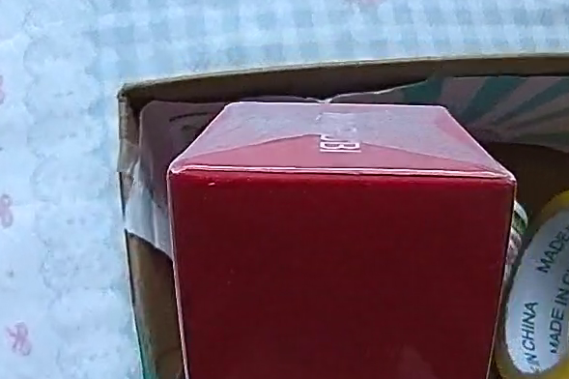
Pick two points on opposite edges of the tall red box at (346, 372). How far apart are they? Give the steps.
Real size ≈ 4.4 cm
Endpoints: (184, 370), (487, 374)
Size in pixels = √((487 - 184)² + (374 - 370)²) = 303 px
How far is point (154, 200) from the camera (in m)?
0.181
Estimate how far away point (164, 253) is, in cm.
18.1
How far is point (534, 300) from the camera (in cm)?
28.0
